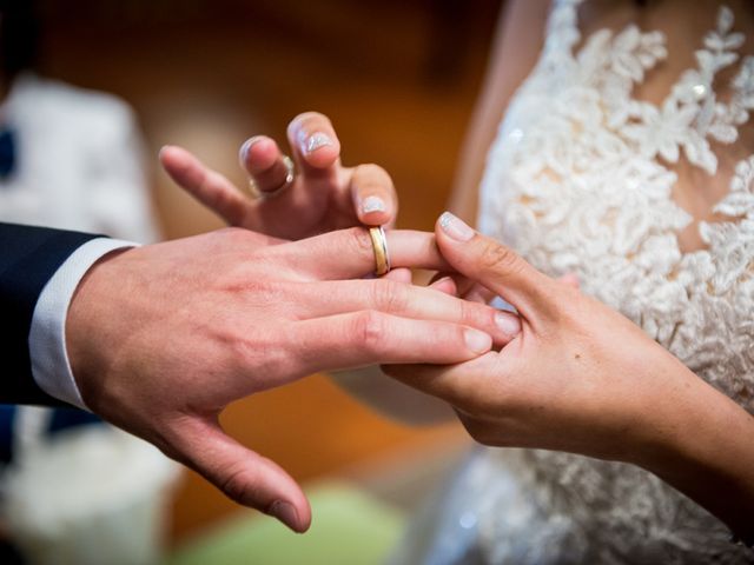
From one end to the other, the gold wedding ring at pixel (379, 251) is roughly 0.8 inches.
